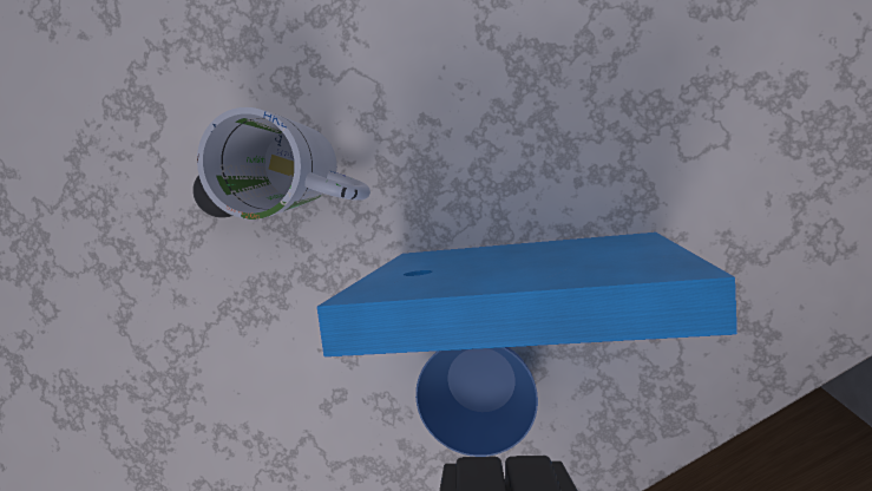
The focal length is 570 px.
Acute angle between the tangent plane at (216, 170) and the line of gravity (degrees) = 3
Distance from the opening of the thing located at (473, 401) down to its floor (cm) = 4
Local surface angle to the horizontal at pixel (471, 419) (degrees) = 54
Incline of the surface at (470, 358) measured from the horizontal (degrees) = 0
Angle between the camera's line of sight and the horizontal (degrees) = 77
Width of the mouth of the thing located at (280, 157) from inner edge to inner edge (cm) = 6
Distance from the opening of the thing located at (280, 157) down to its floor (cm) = 7
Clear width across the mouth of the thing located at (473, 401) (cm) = 8
